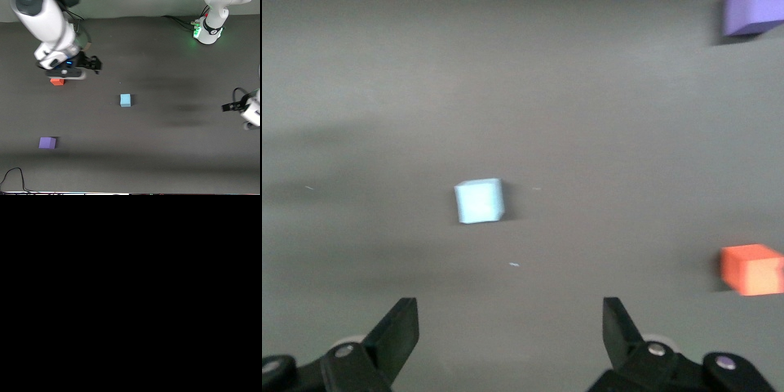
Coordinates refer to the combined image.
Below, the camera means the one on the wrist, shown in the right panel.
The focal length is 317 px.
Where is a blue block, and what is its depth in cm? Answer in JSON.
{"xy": [479, 200], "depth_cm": 50.7}
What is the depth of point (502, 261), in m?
0.596
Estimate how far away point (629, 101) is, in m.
0.525
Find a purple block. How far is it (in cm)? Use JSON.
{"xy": [752, 16], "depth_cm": 44.2}
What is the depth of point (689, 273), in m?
0.576
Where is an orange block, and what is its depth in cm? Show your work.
Position in the image: (751, 271)
Endpoints: (751, 244), (751, 295)
Size in pixels = 295 - 244 = 51 px
Actual size ≈ 8.9 cm
Depth = focal length × actual size / size in pixels = 317 × 8.9 / 51 = 55.3 cm
